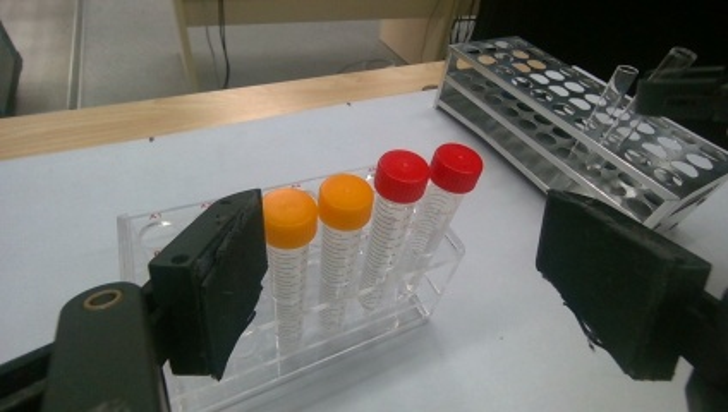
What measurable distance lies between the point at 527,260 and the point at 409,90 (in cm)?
29.2

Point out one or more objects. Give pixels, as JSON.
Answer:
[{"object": "clear plastic rack", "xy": [172, 232]}]

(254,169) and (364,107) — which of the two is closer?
(254,169)

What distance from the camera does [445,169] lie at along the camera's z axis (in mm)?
149

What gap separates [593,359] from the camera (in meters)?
0.235

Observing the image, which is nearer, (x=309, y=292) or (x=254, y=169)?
(x=309, y=292)

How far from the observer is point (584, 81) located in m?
0.357

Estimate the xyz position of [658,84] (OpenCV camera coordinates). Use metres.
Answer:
(0.188, -0.077, 0.236)

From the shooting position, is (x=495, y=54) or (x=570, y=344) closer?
(x=570, y=344)

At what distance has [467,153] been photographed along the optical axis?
156 mm

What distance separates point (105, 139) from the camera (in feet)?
1.159

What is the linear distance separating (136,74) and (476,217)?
74.38 inches

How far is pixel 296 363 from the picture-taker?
211mm

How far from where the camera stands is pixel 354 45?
2.212 metres

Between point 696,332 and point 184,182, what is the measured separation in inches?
12.32

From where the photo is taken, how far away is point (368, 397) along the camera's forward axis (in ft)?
0.668

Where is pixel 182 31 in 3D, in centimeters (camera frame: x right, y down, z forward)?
(-66.2, -63.8, 135.3)

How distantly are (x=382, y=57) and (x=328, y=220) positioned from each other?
7.174ft
